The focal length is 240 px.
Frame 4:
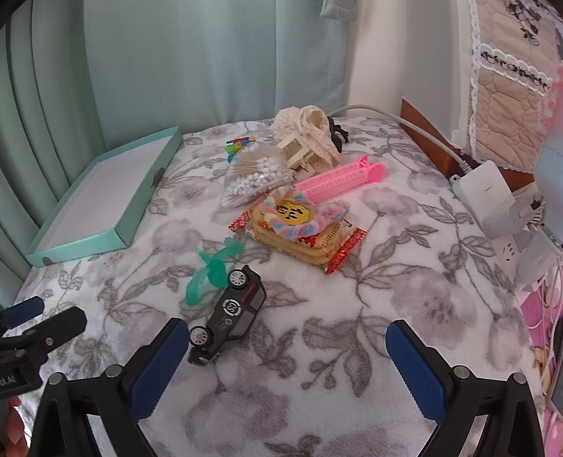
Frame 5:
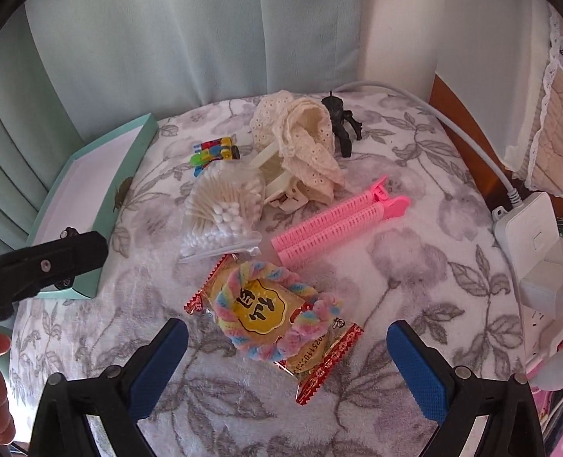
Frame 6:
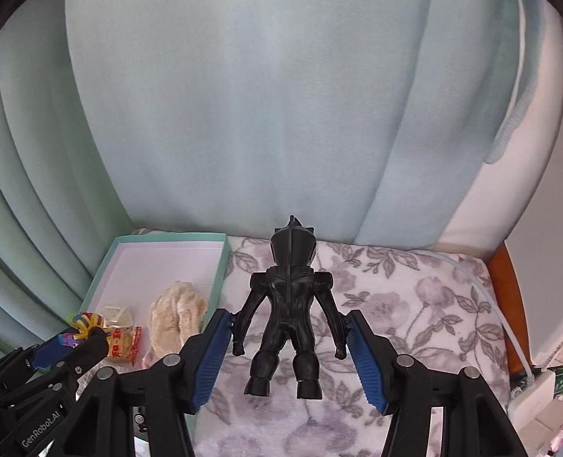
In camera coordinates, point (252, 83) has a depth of 20cm.
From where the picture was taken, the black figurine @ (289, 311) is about 11cm away.
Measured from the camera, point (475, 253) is 30cm away.
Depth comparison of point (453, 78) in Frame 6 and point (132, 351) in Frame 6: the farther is point (132, 351) in Frame 6.
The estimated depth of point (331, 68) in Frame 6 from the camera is 17cm.
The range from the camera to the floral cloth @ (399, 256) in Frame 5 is 16cm.
